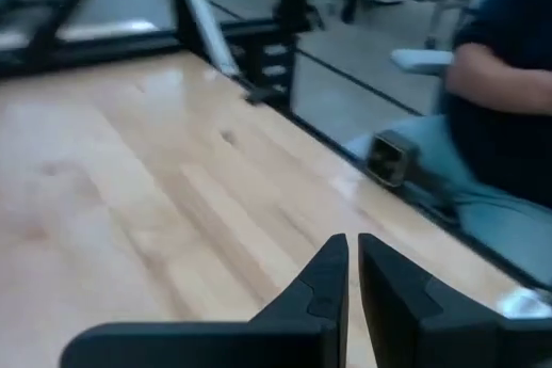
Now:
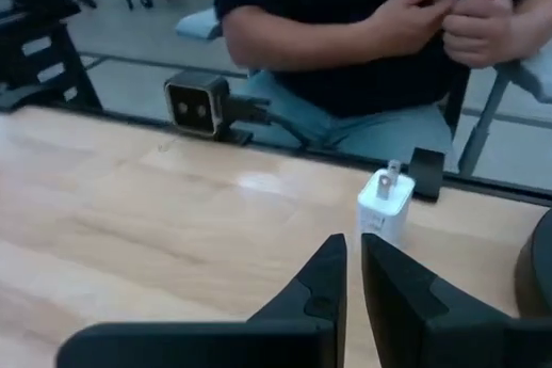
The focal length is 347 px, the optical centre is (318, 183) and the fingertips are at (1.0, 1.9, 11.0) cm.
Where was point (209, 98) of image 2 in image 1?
[400, 158]
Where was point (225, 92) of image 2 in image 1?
[414, 158]
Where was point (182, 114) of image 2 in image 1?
[374, 160]
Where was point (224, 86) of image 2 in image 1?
[416, 153]
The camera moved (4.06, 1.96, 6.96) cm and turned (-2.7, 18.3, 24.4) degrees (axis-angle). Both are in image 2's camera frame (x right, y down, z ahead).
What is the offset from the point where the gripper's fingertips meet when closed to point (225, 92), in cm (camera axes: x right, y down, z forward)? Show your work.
In image 1: (414, 158)
Lens distortion: small
With the camera's turn undone = (414, 158) rotated by (2.7, -18.3, -24.4) degrees = (283, 129)
Disparity in x = 283 − 225 = 58 px
Pixels from centre = 283 − 318 = -35 px
Depth = (focal length × move right − pixels from centre × move ahead) ÷ disparity = (347 × 4.06 − (-35) × 6.96) ÷ 58 = (1408.82 − (-243.6)) ÷ 58 = 1652.42 ÷ 58 = 28.5 cm
Right of the camera = (x − centre x) × depth ÷ focal length = (225 − 318) × 28.5 ÷ 347 = -7.6 cm
Down from the camera = (y − centre y) × depth ÷ focal length = (92 − 183) × 28.5 ÷ 347 = -7.5 cm
Offset = (right, down, depth) − fingertips = (-7.6, -7.5, 28.5) − (1.0, 1.9, 11.0) = (-8.6, -9.4, 17.5) cm
Between the fingers? no
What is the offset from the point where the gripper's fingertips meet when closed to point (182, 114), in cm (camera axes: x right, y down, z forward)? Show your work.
In image 1: (374, 160)
Lens distortion: small
With the camera's turn undone = (374, 160) rotated by (2.7, -18.3, -24.4) degrees = (247, 146)
Disparity in x = 247 − 182 = 65 px
Pixels from centre = 247 − 318 = -71 px
Depth = (focal length × move right − pixels from centre × move ahead) ÷ disparity = (347 × 4.06 − (-71) × 6.96) ÷ 65 = (1408.82 − (-494.16)) ÷ 65 = 1902.98 ÷ 65 = 29.3 cm
Right of the camera = (x − centre x) × depth ÷ focal length = (182 − 318) × 29.3 ÷ 347 = -11.5 cm
Down from the camera = (y − centre y) × depth ÷ focal length = (114 − 183) × 29.3 ÷ 347 = -5.8 cm
Offset = (right, down, depth) − fingertips = (-11.5, -5.8, 29.3) − (1.0, 1.9, 11.0) = (-12.5, -7.7, 18.3) cm
Between the fingers? no
